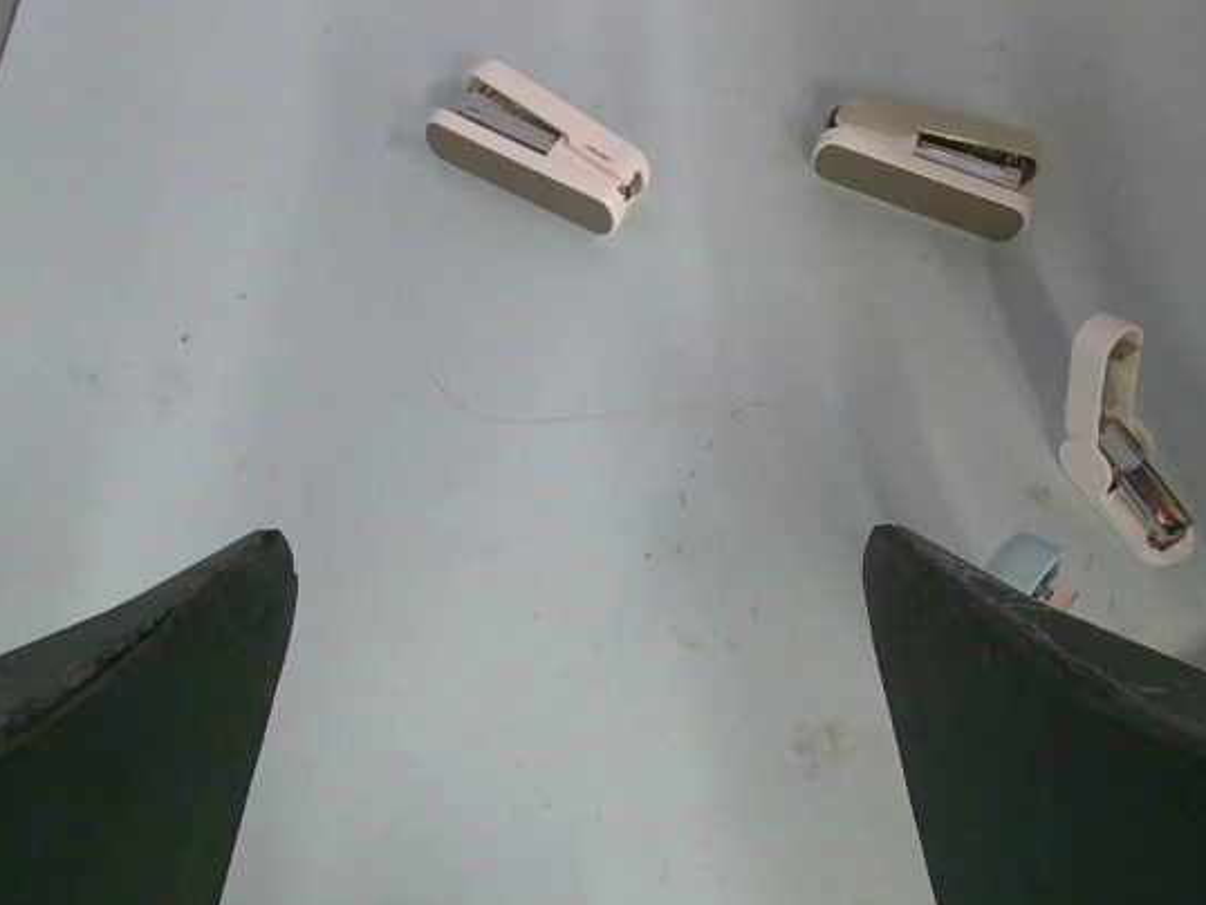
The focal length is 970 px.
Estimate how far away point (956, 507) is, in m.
0.414
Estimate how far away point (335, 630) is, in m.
0.383
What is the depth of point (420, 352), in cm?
43.3
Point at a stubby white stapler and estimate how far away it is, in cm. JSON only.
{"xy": [518, 137], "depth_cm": 45.4}
